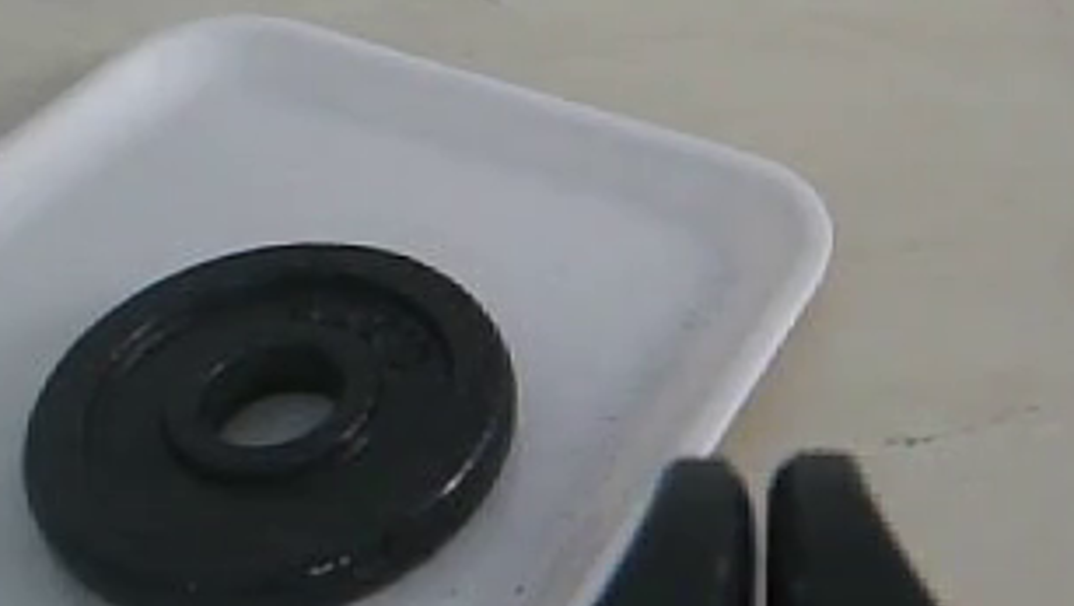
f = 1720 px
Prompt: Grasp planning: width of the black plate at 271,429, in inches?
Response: Somewhere near 3.6in.

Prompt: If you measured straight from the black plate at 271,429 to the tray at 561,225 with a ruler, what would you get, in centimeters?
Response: It comes to 8.4cm.

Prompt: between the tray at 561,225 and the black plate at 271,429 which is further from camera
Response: Probably the tray.

